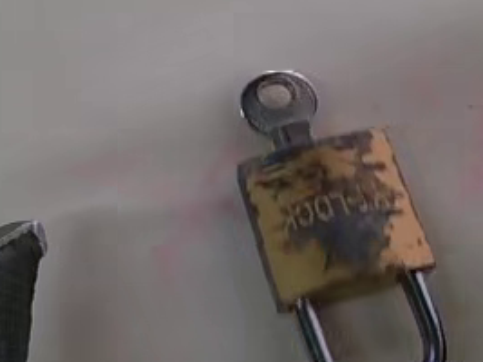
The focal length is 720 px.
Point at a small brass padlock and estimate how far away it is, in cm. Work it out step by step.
Location: (339, 234)
Opposite edges: (264, 268), (415, 214)
Span in the image = sqrt((415 - 264)^2 + (268 - 214)^2) = 160 px
Real span ≈ 2.3 cm
Distance = focal length * real span / span in the image = 720 * 2.3 / 160 = 10.3 cm
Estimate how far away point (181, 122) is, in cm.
11.9
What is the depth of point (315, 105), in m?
0.12
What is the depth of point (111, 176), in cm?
11.6
